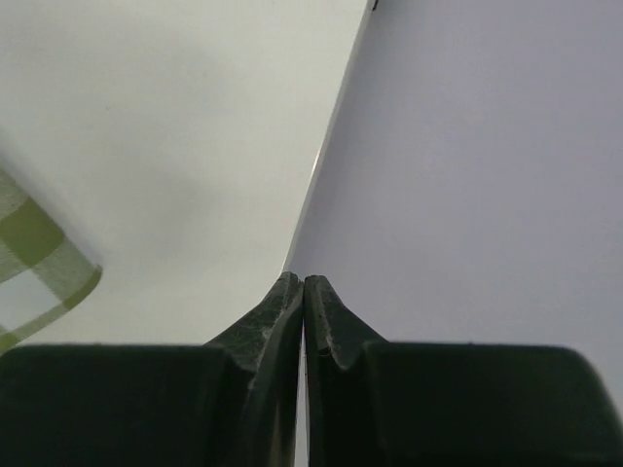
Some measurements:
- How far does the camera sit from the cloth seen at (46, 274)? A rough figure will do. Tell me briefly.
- Close to 18 cm.
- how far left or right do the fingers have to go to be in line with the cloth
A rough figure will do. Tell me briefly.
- Approximately 12 cm left.
